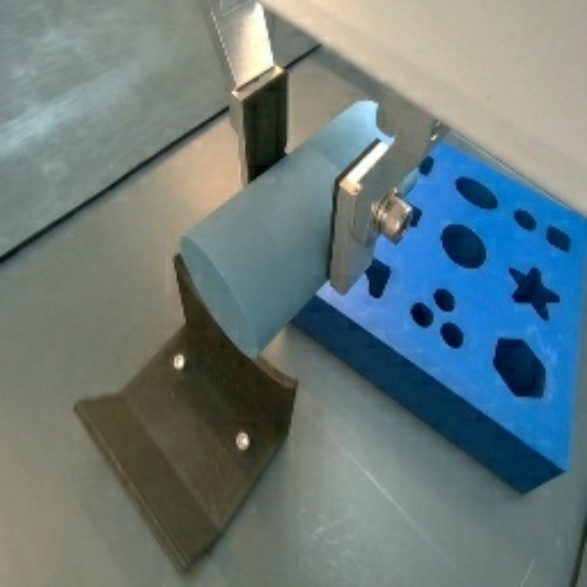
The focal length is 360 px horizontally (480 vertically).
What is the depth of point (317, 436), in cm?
29.6
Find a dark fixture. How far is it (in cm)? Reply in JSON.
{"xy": [198, 439], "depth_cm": 28.0}
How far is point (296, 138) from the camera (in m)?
0.470
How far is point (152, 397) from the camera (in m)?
0.291
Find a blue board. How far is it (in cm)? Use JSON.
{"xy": [471, 310], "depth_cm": 30.4}
